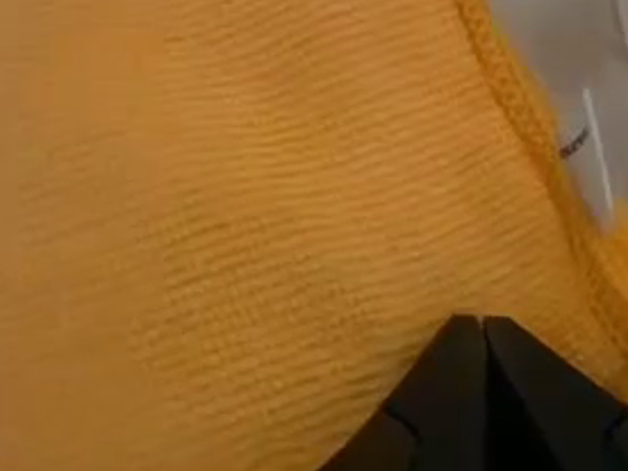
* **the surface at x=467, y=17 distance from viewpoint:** 13.3cm
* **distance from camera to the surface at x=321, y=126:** 12.1cm
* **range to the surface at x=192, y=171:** 11.4cm
